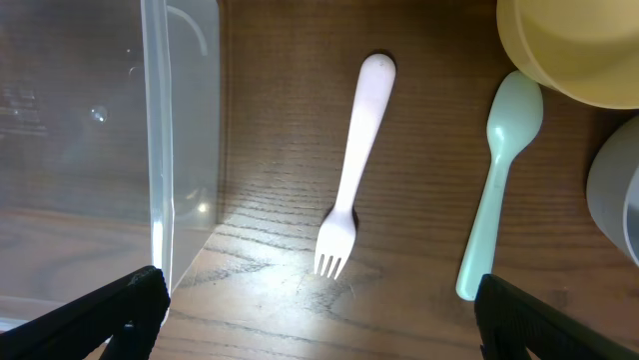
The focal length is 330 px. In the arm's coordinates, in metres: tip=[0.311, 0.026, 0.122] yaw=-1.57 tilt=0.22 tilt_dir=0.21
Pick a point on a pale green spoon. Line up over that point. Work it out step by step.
Pale green spoon: pixel (499, 180)
Spot straight below the gripper: (326, 187)
Gap right in the picture ≈ 0.114 m
Gap up in the picture ≈ 0.008 m
Picture right, in the arm's axes = (cos(yaw), sin(yaw)) = (cos(-1.57), sin(-1.57)) = (0.001, -1.000)
Picture up, in the arm's axes = (-sin(yaw), cos(yaw)) = (1.000, 0.001)
Move = gap right * picture right + gap up * picture up = 0.114 * (0.001, -1.000) + 0.008 * (1.000, 0.001) = (0.008, -0.114) m
Target = tip + move = (0.311, 0.026) + (0.008, -0.114) = (0.319, -0.088) m
Distance to move = sqrt(0.008^2 + (-0.114)^2) = 0.114 m
Already lined up (within 0.02 m)? 0.114 >= 0.02, so no
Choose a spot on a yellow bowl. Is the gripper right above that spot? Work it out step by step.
Yellow bowl: pixel (578, 50)
Spot straight below the gripper: (326, 187)
Gap right in the picture ≈ 0.152 m
Gap up in the picture ≈ 0.088 m
Picture right, in the arm's axes = (cos(yaw), sin(yaw)) = (cos(-1.57), sin(-1.57)) = (0.001, -1.000)
Picture up, in the arm's axes = (-sin(yaw), cos(yaw)) = (1.000, 0.001)
Move = gap right * picture right + gap up * picture up = 0.152 * (0.001, -1.000) + 0.088 * (1.000, 0.001) = (0.088, -0.152) m
Target = tip + move = (0.311, 0.026) + (0.088, -0.152) = (0.399, -0.126) m
Distance to move = sqrt(0.088^2 + (-0.152)^2) = 0.176 m
Lined up (within 0.02 m)? 0.176 >= 0.02, so no
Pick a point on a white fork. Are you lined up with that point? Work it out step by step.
White fork: pixel (348, 171)
Spot straight below the gripper: (326, 187)
Gap right in the picture ≈ 0.015 m
Gap up in the picture ≈ 0.012 m
Picture right, in the arm's axes = (cos(yaw), sin(yaw)) = (cos(-1.57), sin(-1.57)) = (0.001, -1.000)
Picture up, in the arm's axes = (-sin(yaw), cos(yaw)) = (1.000, 0.001)
Move = gap right * picture right + gap up * picture up = 0.015 * (0.001, -1.000) + 0.012 * (1.000, 0.001) = (0.012, -0.015) m
Target = tip + move = (0.311, 0.026) + (0.012, -0.015) = (0.323, 0.011) m
Distance to move = sqrt(0.012^2 + (-0.015)^2) = 0.019 m
Lined up (within 0.02 m)? 0.019 < 0.02, so yes
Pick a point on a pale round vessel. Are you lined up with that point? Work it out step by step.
Pale round vessel: pixel (617, 200)
Spot straight below the gripper: (326, 187)
Gap right in the picture ≈ 0.160 m
Gap up in the picture ≈ 0.005 m (measured parallel to the ground, though from here the point appears below the landing spot)
Picture right, in the arm's axes = (cos(yaw), sin(yaw)) = (cos(-1.57), sin(-1.57)) = (0.001, -1.000)
Picture up, in the arm's axes = (-sin(yaw), cos(yaw)) = (1.000, 0.001)
Move = gap right * picture right + gap up * picture up = 0.160 * (0.001, -1.000) + 0.005 * (1.000, 0.001) = (0.005, -0.160) m
Target = tip + move = (0.311, 0.026) + (0.005, -0.160) = (0.316, -0.134) m
Distance to move = sqrt(0.005^2 + (-0.160)^2) = 0.160 m
Lined up (within 0.02 m)? 0.160 >= 0.02, so no
